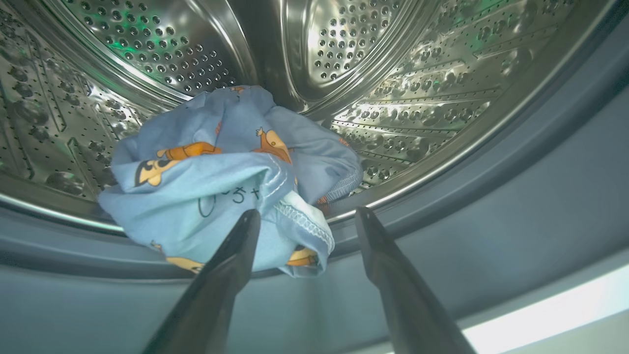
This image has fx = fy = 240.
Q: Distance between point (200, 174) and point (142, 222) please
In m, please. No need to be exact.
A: The 3D distance between point (200, 174) and point (142, 222) comes to 0.04 m.
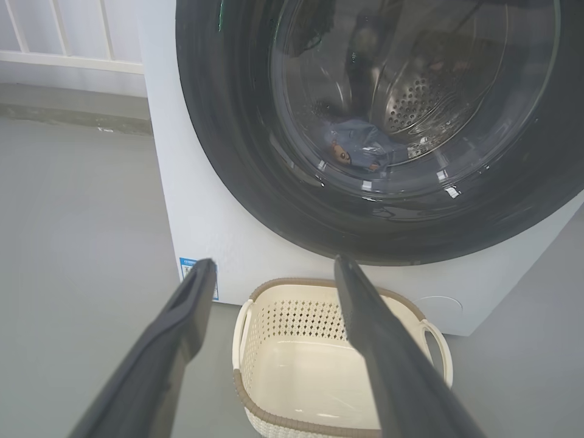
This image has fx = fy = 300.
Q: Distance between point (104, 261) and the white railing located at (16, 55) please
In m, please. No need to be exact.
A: The 3D distance between point (104, 261) and the white railing located at (16, 55) comes to 1.00 m.
